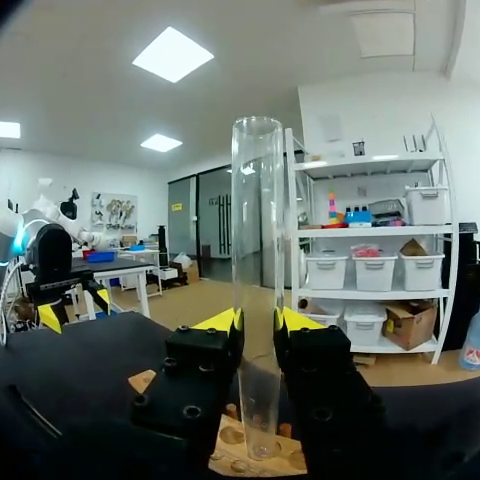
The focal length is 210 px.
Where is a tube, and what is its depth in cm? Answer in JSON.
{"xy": [257, 135], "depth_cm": 9.8}
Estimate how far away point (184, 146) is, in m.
3.92
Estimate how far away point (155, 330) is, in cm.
43.7
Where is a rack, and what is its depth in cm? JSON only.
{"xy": [429, 167], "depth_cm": 122.4}
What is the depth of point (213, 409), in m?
0.05
